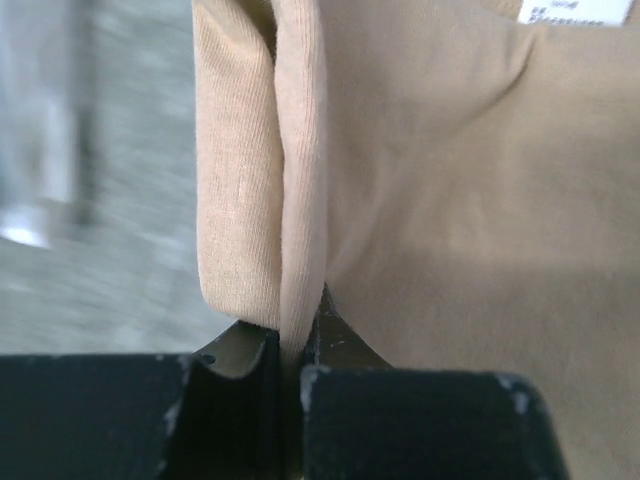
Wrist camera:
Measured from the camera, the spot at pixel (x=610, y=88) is 5 in away.
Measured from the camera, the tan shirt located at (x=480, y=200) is 6 in away.
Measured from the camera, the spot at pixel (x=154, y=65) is 8 in away.
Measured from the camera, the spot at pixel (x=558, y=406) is 6 in away.
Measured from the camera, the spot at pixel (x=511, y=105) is 5 in away.
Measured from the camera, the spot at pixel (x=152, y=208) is 8 in away.
